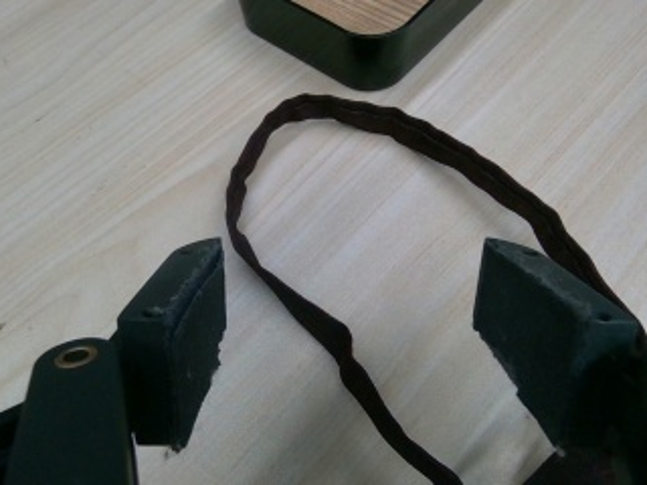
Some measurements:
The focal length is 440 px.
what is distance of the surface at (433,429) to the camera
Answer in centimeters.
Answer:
About 13.8 cm.
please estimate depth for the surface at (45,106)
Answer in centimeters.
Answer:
Its depth is about 20.9 cm.
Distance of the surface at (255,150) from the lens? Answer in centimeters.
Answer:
Somewhere near 18.6 cm.
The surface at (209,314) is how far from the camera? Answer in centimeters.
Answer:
Close to 8.8 cm.
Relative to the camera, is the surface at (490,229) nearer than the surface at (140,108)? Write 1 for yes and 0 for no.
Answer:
1
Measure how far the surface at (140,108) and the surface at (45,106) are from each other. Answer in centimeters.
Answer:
About 5.0 cm apart.
